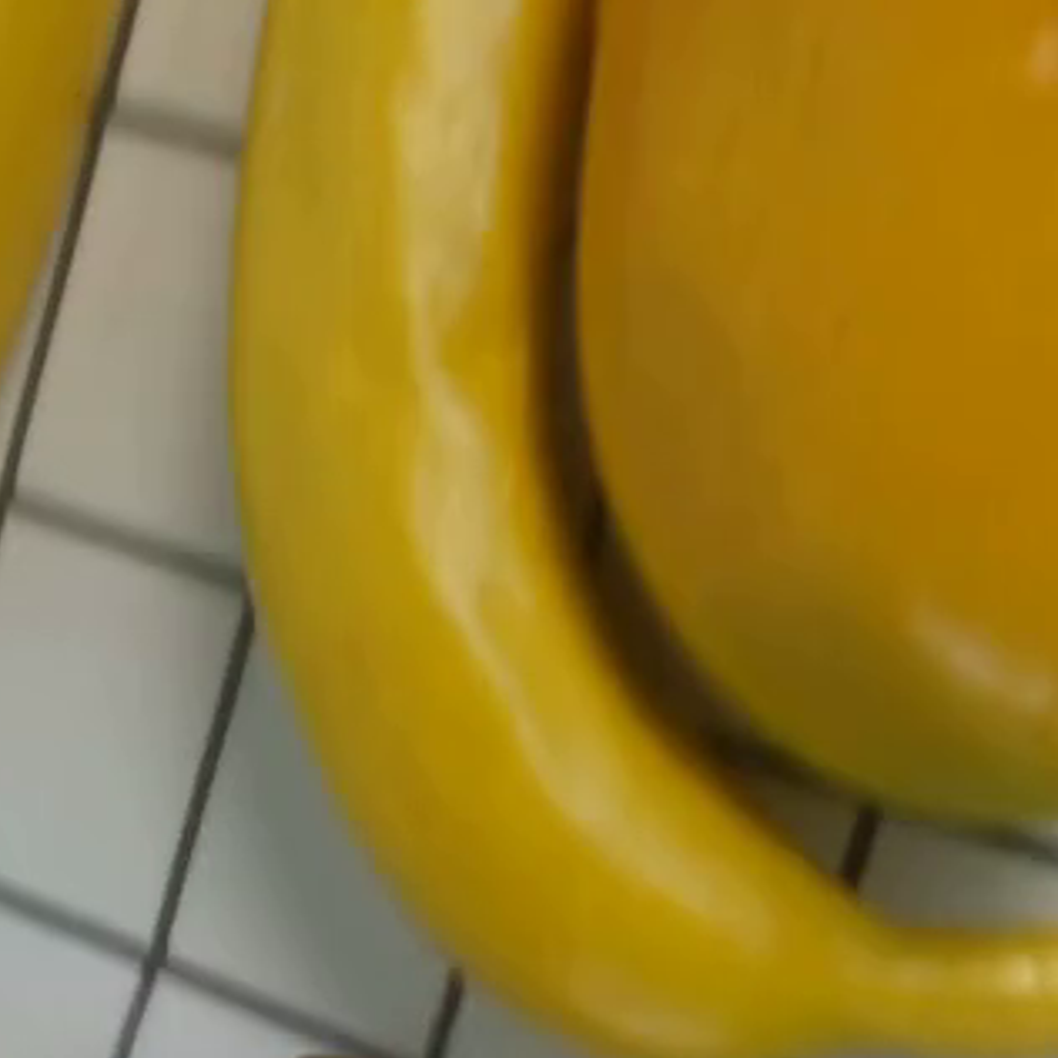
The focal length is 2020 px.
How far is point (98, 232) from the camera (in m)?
0.269
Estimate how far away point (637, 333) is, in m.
0.191
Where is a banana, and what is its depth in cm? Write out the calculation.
Position in the image: (560, 842)
Edges: (269, 27), (827, 1053)
Apparent span = √((827 − 269)² + (1053 − 27)²) = 1168 px
Real span ≈ 12.5 cm
Depth = focal length × real span ÷ apparent span = 2020 × 12.5 ÷ 1168 = 21.6 cm
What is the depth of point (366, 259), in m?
0.213
